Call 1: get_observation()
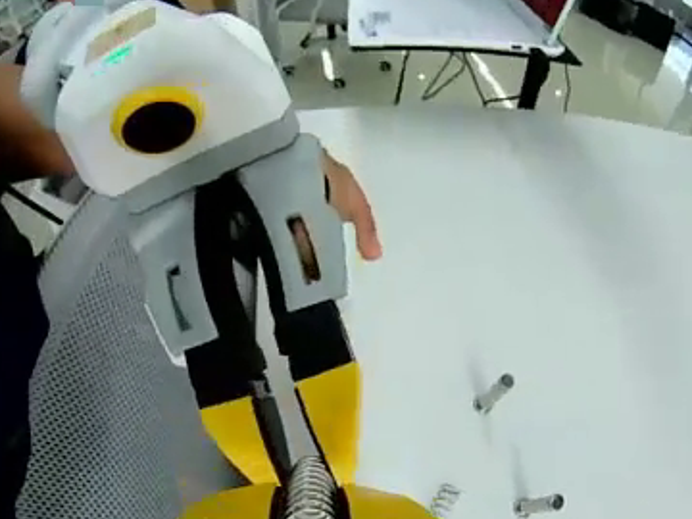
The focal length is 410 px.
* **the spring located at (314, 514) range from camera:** 9.7 cm.
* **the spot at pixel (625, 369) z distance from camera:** 31.9 cm.
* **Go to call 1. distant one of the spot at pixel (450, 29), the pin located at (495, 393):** The spot at pixel (450, 29).
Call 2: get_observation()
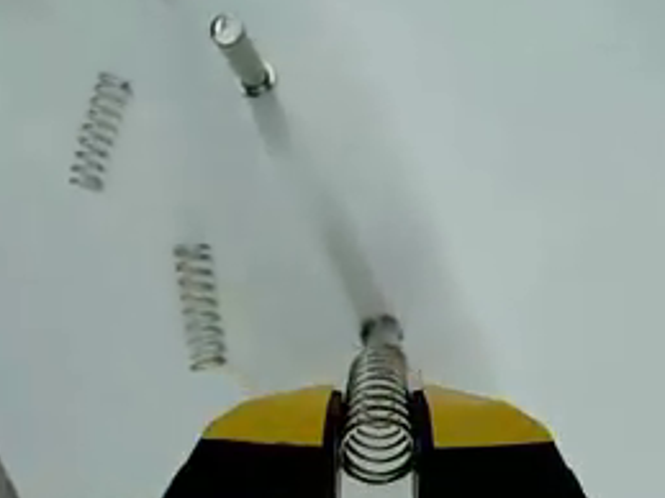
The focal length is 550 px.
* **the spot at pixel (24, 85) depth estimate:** 23.3 cm.
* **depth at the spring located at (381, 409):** 11.9 cm.
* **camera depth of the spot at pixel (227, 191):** 22.6 cm.
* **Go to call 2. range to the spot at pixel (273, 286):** 22.4 cm.
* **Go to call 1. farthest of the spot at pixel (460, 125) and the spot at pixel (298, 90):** The spot at pixel (298, 90).
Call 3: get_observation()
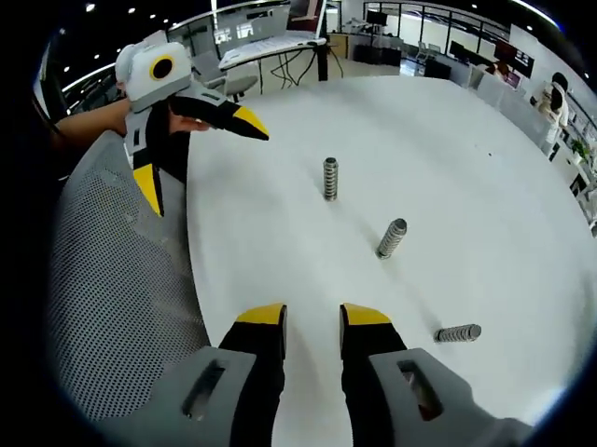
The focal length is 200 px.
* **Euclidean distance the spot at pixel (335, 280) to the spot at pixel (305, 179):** 14.3 cm.
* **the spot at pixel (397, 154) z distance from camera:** 28.6 cm.
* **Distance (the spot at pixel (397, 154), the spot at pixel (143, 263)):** 39.2 cm.
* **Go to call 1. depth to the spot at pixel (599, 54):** 276.8 cm.
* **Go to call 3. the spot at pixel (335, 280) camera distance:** 18.5 cm.
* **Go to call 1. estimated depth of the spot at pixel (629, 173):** 50.2 cm.
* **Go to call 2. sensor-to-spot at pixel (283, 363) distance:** 22.4 cm.
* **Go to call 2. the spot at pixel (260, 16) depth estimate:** 22.7 cm.
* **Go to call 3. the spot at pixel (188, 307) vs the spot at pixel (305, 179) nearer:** The spot at pixel (188, 307).
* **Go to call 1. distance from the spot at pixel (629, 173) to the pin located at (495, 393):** 46.4 cm.
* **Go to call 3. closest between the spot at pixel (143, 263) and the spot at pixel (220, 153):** The spot at pixel (143, 263).
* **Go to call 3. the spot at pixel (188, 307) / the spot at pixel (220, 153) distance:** 26.9 cm.
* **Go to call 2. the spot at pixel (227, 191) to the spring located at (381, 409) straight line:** 13.5 cm.
